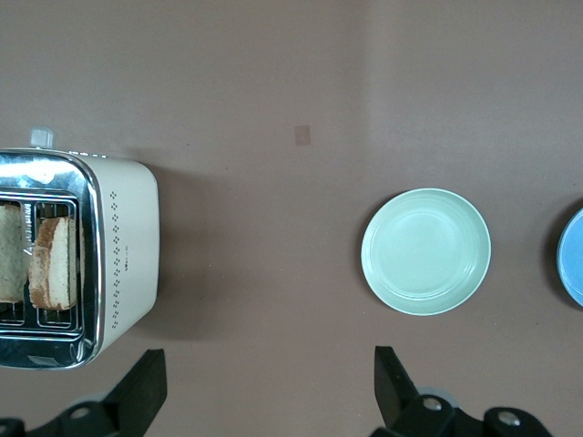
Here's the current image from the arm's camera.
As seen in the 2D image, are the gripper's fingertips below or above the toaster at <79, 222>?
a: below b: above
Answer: a
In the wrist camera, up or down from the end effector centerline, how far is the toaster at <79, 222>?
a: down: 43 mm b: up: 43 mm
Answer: b
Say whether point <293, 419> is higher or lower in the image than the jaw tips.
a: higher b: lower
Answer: b
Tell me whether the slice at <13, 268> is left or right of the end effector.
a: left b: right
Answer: a
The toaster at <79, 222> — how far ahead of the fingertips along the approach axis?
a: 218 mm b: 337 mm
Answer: a
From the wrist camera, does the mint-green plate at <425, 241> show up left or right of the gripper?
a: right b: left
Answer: a
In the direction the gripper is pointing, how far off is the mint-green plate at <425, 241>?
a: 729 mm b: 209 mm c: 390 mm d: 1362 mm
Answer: c
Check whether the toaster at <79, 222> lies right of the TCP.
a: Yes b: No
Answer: b
